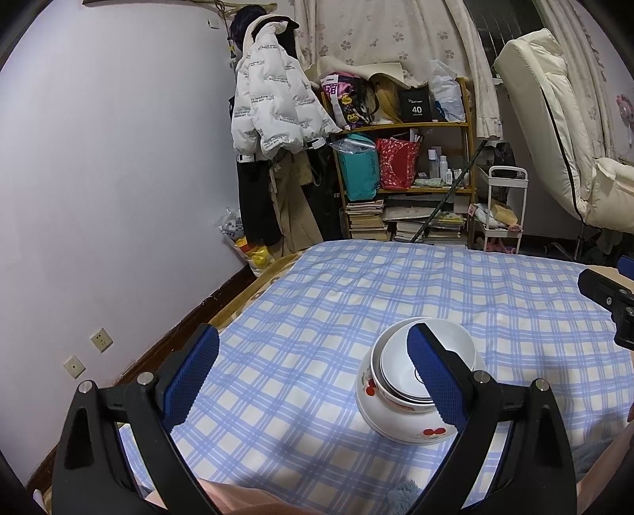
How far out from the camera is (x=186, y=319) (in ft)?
3.739

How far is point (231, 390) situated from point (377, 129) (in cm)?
118.9

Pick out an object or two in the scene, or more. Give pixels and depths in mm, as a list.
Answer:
- checked cloth (317,317): 465 mm

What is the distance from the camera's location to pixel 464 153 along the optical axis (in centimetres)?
101.4

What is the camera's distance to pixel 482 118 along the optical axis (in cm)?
72.8

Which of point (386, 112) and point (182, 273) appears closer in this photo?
point (386, 112)

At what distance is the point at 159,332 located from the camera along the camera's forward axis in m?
1.017

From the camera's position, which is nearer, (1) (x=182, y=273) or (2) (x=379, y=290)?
(2) (x=379, y=290)

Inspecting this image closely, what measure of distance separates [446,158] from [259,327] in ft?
4.143

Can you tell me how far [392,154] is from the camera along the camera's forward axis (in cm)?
104.7

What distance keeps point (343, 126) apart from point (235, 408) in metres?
1.192

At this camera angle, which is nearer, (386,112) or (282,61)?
(282,61)

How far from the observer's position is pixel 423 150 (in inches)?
44.78

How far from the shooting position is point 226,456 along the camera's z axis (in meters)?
0.237

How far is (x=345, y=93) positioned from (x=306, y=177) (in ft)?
1.588

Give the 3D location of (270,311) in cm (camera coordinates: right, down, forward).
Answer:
(-9.6, 11.6, 52.0)

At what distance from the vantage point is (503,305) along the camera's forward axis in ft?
1.192

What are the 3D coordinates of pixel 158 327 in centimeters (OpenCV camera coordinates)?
(-77.8, 34.6, 101.4)
